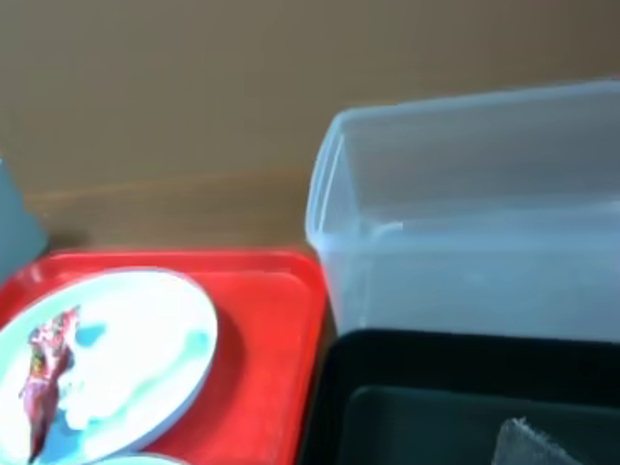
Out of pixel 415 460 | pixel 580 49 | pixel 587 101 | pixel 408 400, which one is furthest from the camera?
pixel 580 49

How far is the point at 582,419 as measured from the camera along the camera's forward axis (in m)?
0.31

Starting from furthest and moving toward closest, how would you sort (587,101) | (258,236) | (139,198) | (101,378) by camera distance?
(139,198) → (258,236) → (587,101) → (101,378)

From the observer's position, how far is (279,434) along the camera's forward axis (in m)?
0.32

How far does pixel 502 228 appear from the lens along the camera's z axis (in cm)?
45.1

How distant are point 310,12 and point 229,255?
254mm

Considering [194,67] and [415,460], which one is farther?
[194,67]

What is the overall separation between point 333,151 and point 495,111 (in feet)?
0.39

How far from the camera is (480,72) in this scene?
0.56m

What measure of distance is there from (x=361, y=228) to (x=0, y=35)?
0.44 m

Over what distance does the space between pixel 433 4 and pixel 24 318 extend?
45.7cm

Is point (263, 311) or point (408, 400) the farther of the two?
point (263, 311)

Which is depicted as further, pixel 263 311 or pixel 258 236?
pixel 258 236

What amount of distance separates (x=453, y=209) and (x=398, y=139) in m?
0.08

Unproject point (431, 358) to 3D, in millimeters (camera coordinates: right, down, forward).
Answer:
(68, 72, 320)

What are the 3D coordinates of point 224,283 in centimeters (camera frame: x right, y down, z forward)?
(-7.1, 4.2, 44.4)

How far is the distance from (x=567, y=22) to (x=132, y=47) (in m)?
0.42

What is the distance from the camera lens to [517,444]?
92 millimetres

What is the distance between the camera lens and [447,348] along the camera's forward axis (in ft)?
1.03

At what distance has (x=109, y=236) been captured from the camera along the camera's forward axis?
0.54m

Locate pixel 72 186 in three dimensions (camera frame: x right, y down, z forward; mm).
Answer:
(-301, -59, 656)

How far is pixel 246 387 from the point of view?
0.35m

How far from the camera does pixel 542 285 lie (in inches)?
11.28
